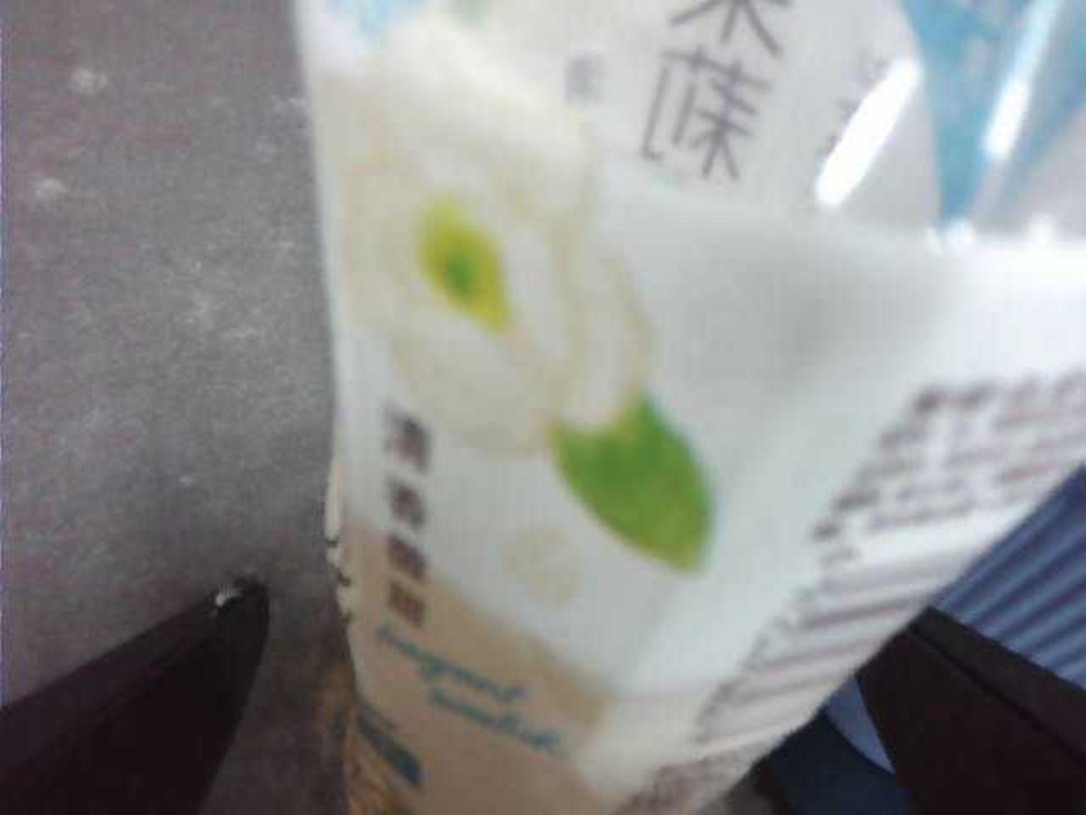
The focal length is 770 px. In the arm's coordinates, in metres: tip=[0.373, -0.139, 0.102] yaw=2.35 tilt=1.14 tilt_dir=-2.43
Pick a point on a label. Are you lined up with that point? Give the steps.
Label: pixel (679, 427)
Spot straight below the gripper: (562, 594)
Offset right in the image ≈ 0.005 m
Offset up in the image ≈ -0.011 m (measured in the arm's xy plane; from this camera angle, the point appears above the landing spot)
Image right, in the arm's axes = (cos(yaw), sin(yaw)) = (cos(2.35), sin(2.35)) = (-0.703, 0.711)
Image up, in the arm's axes = (-sin(yaw), cos(yaw)) = (-0.711, -0.703)
Move = offset right * image right + offset up * image up = 0.005 * (-0.703, 0.711) + (-0.011) * (-0.711, -0.703) = (0.004, 0.011) m
Target = tip + move = (0.373, -0.139) + (0.004, 0.011) = (0.377, -0.128) m
Length of the move = sqrt(0.004^2 + 0.011^2) = 0.012 m
Lined up (within 0.02 m)? 0.012 < 0.02, so yes
